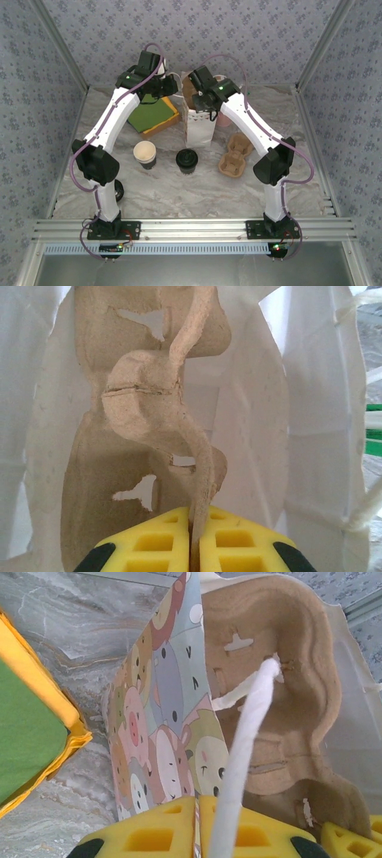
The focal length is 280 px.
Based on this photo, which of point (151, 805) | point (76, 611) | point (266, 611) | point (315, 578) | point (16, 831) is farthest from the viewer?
point (315, 578)

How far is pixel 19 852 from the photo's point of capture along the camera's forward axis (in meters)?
0.29

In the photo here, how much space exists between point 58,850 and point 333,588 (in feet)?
2.25

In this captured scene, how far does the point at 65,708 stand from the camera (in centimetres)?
28.8

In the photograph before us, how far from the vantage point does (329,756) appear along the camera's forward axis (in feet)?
0.70

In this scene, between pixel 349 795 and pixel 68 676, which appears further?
pixel 68 676

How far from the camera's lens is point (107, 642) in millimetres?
377

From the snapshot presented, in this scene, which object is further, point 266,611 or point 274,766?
point 274,766

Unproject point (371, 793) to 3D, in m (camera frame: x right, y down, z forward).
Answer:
(0.125, 0.054, 0.189)

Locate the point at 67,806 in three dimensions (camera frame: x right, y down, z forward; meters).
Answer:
(-0.145, 0.106, 0.321)

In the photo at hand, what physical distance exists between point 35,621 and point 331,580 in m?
0.56

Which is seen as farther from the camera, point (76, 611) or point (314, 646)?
point (76, 611)

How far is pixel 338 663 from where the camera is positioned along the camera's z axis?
7.36 inches

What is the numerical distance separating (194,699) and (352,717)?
14.0cm

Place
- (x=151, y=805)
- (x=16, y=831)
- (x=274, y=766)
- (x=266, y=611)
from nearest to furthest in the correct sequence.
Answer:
(x=266, y=611) → (x=274, y=766) → (x=151, y=805) → (x=16, y=831)

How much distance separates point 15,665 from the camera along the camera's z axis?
27.5cm

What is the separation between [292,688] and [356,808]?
0.08 metres

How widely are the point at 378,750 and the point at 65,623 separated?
0.37 metres

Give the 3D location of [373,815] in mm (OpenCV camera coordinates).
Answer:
(126, 69, 188)

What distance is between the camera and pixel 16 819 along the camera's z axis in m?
0.30

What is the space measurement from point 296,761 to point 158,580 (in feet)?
1.28

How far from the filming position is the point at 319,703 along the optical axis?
150 millimetres

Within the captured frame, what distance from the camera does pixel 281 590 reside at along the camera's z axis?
0.13m
